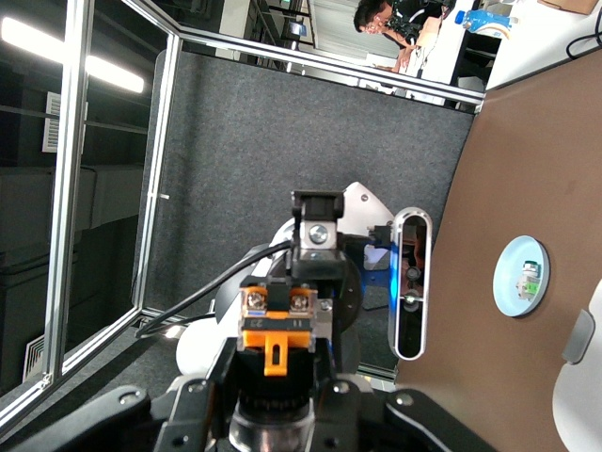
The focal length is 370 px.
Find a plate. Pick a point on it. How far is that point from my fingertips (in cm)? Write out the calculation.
Where the fingertips would meet: at (279, 360), depth ≈ 16.4 cm
Plate: at (521, 277), depth ≈ 78.2 cm
Forward = object depth − fingertip depth = 78.2 − 16.4 = 61.8 cm
Right of the fingertips ≈ 48.3 cm
Down from the fingertips ≈ 4.8 cm
Straight-line distance = √(forward² + right² + down²) = √(61.8² + 48.3² + 4.8²) = 78.6 cm
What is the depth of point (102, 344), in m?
1.296
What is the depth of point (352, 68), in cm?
134.6
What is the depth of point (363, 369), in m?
1.544
